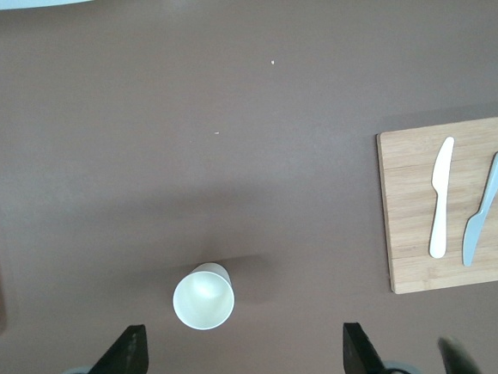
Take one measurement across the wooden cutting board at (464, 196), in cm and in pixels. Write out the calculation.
Actual size ≈ 23.8 cm
Opposite edges: (455, 123), (476, 282)
Size in pixels = √((476 − 455)² + (282 − 123)²) = 160 px
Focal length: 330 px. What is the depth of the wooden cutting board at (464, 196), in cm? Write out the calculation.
Depth = focal length × actual size / size in pixels = 330 × 23.8 / 160 = 49.1 cm
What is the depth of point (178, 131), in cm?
47.3
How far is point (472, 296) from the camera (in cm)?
50.2
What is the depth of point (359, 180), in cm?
48.4
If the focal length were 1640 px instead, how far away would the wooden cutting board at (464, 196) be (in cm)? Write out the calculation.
Depth = focal length × actual size / size in pixels = 1640 × 23.8 / 160 = 243.9 cm
